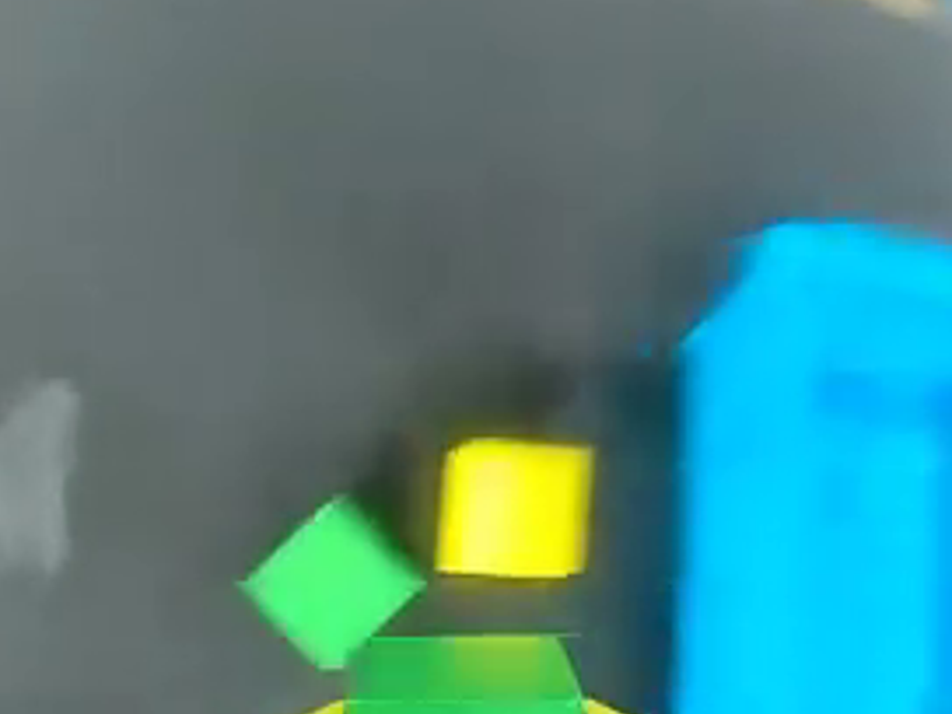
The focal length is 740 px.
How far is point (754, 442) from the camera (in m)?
0.147
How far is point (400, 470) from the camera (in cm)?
20.7
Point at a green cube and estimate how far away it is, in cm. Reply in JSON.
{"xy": [334, 582], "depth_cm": 17.2}
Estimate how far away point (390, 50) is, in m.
0.229
